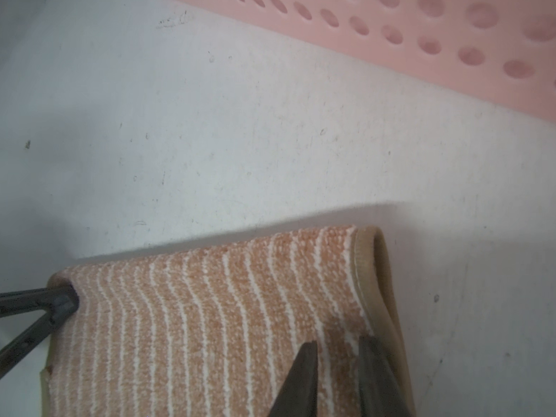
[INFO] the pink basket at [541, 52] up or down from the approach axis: Up.
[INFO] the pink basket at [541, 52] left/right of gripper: Right.
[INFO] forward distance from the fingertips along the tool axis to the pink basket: 15 mm.
